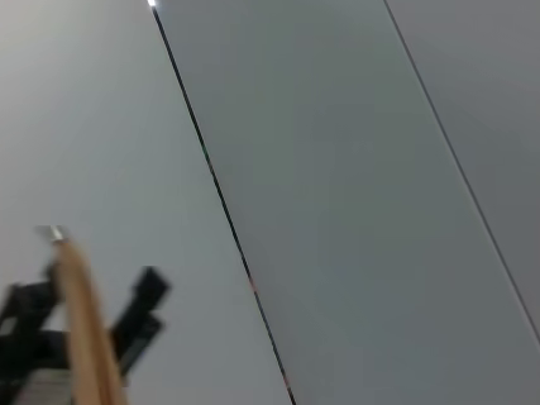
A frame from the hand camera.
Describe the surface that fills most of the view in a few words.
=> Smooth pale grey panels with thin seams
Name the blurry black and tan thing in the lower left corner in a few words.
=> Probably part of the gripper
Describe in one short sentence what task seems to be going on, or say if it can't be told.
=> The task can't be told, as only a blurry gripper near plain pale panels is visible.
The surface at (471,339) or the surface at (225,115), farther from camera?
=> surface at (225,115)
